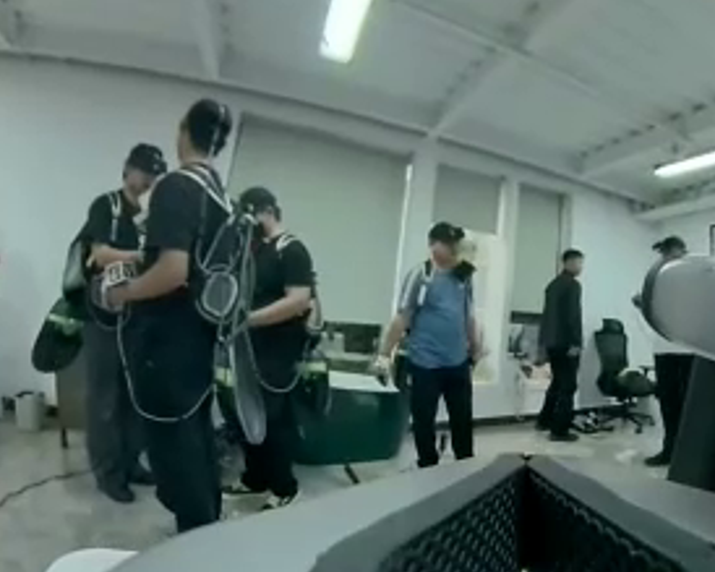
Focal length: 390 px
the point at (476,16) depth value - 2.06 m
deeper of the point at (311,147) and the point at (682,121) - The point at (311,147)
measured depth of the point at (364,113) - 3.27 m
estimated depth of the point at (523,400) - 3.68 m
